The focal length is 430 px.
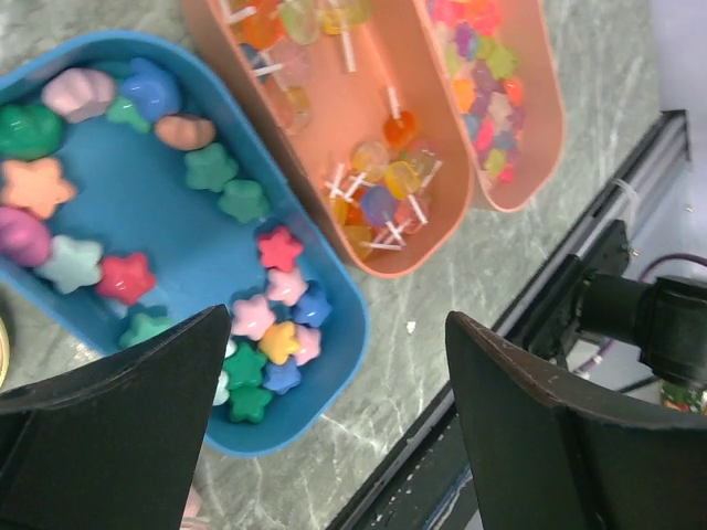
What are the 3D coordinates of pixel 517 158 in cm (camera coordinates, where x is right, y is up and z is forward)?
(12.8, 8.4, 33.2)

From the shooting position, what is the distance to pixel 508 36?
0.960 ft

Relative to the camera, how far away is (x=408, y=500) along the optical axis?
0.35 meters

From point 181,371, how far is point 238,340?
0.12 m

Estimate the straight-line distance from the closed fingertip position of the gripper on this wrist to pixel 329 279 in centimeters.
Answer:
8.7

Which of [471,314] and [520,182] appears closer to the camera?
[520,182]

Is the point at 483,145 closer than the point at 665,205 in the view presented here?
Yes

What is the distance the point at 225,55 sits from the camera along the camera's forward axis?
173mm

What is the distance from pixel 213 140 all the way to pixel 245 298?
0.08m

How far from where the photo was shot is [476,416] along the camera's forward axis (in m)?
0.11

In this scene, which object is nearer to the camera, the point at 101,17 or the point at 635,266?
the point at 101,17

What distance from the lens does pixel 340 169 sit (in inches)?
9.54

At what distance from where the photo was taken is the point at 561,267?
441mm

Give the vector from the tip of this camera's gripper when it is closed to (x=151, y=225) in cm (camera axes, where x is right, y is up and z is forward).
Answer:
(-8.6, 3.7, 4.7)

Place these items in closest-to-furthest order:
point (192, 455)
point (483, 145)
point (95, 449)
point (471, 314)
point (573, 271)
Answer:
point (95, 449), point (192, 455), point (483, 145), point (471, 314), point (573, 271)

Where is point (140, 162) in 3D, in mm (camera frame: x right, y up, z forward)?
(-93, 46, 189)

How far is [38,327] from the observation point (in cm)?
18.3

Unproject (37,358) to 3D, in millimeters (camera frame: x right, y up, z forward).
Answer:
(-136, -39, 185)

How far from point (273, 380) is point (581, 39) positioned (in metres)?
0.39

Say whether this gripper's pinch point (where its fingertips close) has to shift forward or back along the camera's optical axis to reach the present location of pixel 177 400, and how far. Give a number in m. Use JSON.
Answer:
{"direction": "back", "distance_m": 0.041}

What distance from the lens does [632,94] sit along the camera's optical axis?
453 mm

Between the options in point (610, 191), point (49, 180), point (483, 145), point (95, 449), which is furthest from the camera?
point (610, 191)

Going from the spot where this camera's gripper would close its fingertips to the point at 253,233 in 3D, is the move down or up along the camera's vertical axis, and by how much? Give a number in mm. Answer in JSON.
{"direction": "up", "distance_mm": 36}

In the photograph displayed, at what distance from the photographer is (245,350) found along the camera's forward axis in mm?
224

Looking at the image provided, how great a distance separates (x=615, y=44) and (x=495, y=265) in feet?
0.85

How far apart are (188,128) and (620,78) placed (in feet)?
1.45

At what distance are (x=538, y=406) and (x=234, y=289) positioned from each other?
17.7 cm
